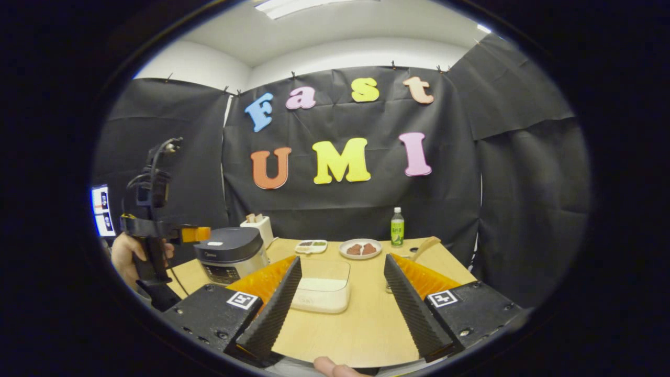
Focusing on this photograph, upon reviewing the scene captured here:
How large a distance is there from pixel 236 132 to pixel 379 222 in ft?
4.56

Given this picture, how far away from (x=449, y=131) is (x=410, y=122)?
289 mm

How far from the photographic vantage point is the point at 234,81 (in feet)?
4.60

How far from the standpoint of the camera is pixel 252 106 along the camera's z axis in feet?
3.88

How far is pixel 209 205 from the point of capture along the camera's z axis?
3.436ft

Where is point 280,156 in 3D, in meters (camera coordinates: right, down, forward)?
(-0.401, -0.286, 1.146)

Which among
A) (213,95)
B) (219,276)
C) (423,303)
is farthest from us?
(213,95)

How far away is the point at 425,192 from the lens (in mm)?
955

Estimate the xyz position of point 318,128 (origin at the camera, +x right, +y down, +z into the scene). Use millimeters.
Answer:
(-122, -501, 1090)

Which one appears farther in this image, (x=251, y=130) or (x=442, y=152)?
(x=251, y=130)

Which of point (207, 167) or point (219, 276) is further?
point (207, 167)

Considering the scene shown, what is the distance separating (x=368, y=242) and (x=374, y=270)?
267 mm

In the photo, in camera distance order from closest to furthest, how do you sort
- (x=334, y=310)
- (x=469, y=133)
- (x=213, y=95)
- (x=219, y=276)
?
1. (x=334, y=310)
2. (x=219, y=276)
3. (x=469, y=133)
4. (x=213, y=95)

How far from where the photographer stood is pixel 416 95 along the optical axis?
0.93m

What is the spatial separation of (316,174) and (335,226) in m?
0.40

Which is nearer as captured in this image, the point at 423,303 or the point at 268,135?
the point at 423,303

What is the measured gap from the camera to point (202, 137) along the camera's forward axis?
97.6cm

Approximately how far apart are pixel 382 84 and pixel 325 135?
65.3 centimetres

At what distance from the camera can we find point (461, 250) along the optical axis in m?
0.88

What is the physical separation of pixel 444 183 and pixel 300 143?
1005mm

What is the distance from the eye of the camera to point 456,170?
0.88 m

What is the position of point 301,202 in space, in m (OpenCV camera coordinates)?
(-0.230, 0.079, 1.115)

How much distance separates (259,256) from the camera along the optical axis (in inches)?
20.07
